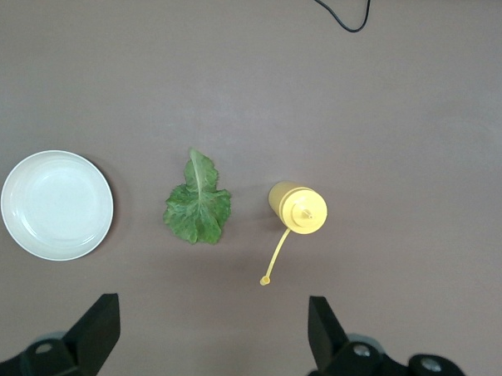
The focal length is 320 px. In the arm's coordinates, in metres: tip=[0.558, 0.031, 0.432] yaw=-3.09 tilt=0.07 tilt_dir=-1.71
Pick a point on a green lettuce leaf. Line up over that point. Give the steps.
Green lettuce leaf: pixel (198, 208)
Going straight down, the gripper lands at: (227, 208)
Gap right in the picture ≈ -0.053 m
Gap up in the picture ≈ 0.002 m
Picture right, in the arm's axes = (cos(yaw), sin(yaw)) = (cos(-3.09), sin(-3.09)) = (-0.999, -0.052)
Picture up, in the arm's axes = (-sin(yaw), cos(yaw)) = (0.052, -0.999)
Move = gap right · picture right + gap up · picture up = -0.053 · (-0.999, -0.052) + 0.002 · (0.052, -0.999) = (0.053, 0.001) m
New position = tip + move = (0.558, 0.031) + (0.053, 0.001) = (0.611, 0.032) m
Length of the move = √(0.053² + 0.001²) = 0.053 m
Already lined up (within 0.02 m)? 0.053 ≥ 0.02, so no
